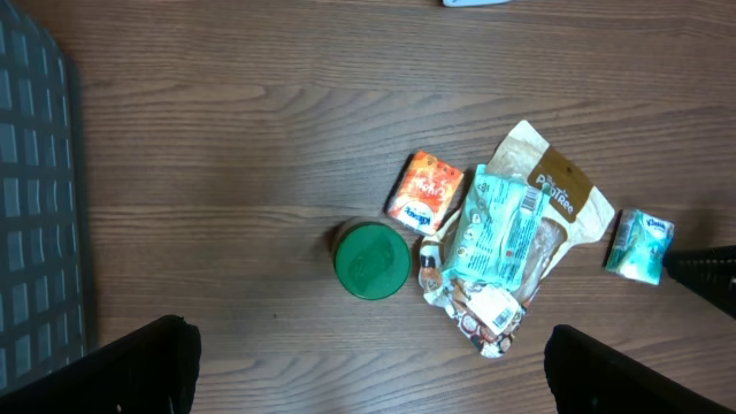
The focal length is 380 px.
camera range to the teal packet near (645, 234) (cm): 41.1
approx. length of the teal packet near (645, 234) (cm): 7.4
